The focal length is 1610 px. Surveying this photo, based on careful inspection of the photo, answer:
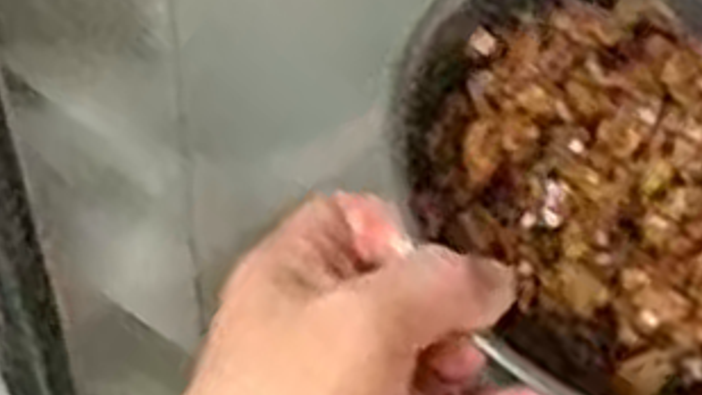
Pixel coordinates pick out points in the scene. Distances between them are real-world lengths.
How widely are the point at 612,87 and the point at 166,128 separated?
334 millimetres

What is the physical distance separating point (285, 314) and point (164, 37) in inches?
13.29

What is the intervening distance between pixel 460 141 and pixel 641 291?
80 millimetres

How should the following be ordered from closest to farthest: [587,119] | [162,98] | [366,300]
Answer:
1. [366,300]
2. [587,119]
3. [162,98]

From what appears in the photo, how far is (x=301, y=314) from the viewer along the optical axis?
1.416 feet

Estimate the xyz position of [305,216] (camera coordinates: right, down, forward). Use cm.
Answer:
(-1.4, 0.6, 49.9)

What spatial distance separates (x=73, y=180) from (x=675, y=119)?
19.43 inches

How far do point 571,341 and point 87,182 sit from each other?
46.1cm

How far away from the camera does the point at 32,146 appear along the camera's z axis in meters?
0.899

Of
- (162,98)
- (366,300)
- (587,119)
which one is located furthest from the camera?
(162,98)

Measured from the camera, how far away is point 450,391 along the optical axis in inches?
19.04

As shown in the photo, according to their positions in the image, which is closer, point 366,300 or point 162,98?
point 366,300

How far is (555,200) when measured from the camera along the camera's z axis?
1.728ft

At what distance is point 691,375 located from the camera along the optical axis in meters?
0.521

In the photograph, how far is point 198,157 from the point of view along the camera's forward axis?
81.8 cm

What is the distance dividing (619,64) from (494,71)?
0.049 metres

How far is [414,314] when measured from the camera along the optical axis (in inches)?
17.23

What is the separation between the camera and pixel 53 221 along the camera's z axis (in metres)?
0.952

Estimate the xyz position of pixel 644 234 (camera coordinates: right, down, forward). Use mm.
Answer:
(94, 12, 513)

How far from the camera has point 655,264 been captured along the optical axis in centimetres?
51.6

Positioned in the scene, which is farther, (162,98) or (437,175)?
(162,98)

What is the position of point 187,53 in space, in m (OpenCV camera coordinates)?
(-0.077, -0.068, 0.761)
